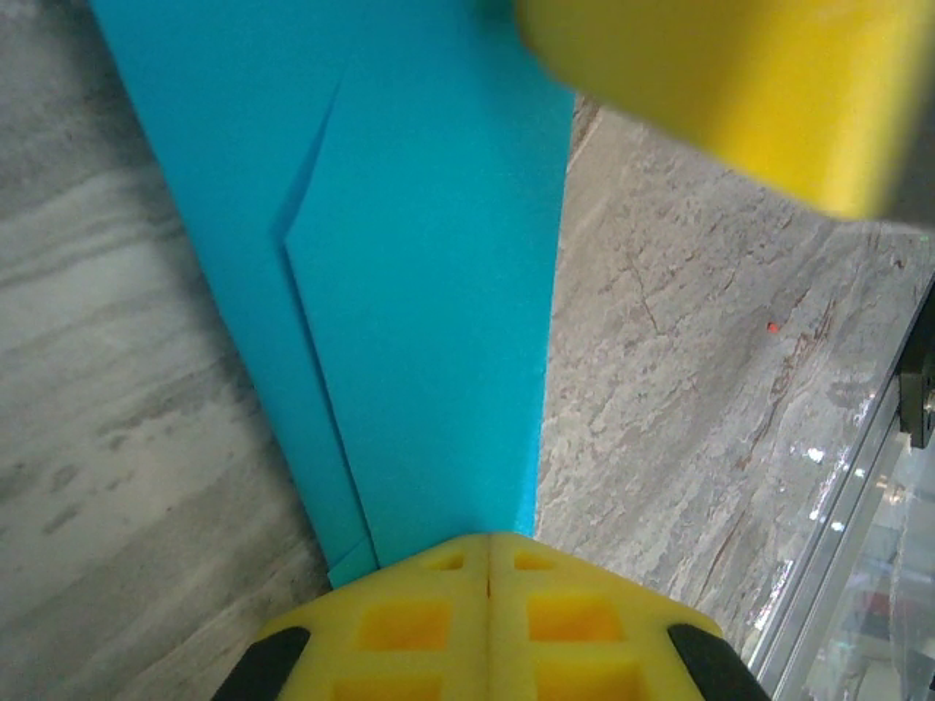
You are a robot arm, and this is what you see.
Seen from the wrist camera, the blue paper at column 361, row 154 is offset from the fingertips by 1.4 centimeters left.
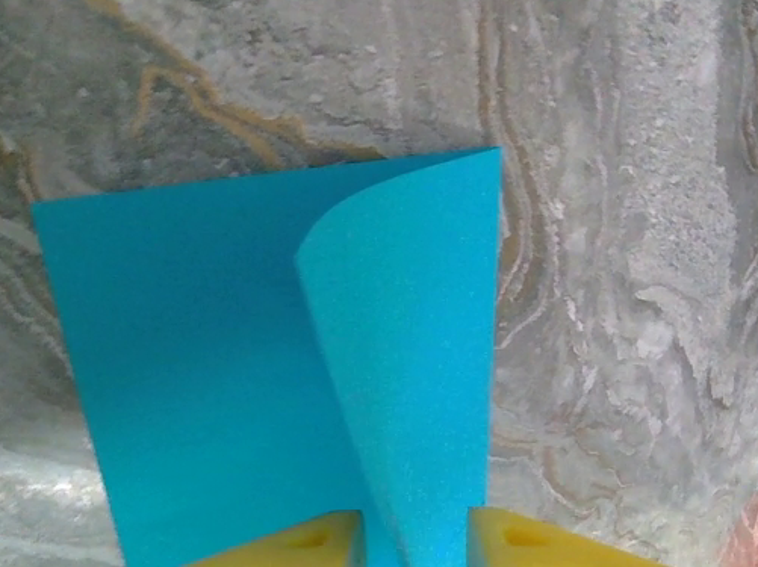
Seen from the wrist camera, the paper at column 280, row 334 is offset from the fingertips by 2.6 centimeters left.
